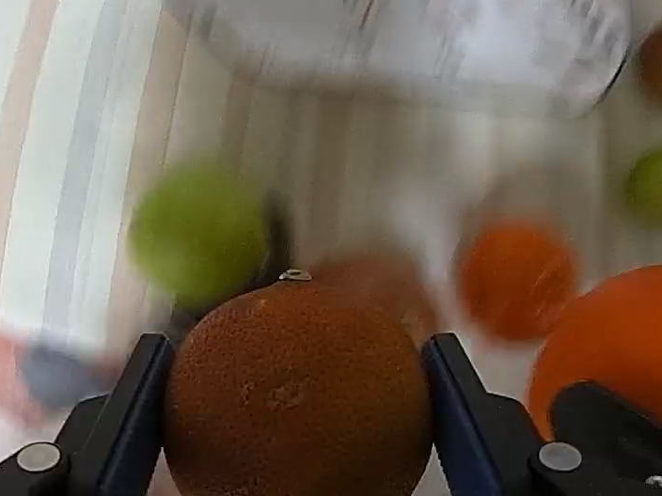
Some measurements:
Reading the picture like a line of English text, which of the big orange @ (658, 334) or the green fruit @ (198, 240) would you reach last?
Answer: the big orange
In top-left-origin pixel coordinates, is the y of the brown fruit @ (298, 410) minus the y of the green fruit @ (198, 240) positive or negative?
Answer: positive
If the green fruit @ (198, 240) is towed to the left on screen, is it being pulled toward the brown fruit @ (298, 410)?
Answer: no
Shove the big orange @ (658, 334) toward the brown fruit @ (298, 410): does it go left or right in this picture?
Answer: left
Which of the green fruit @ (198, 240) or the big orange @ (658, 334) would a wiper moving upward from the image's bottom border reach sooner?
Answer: the big orange
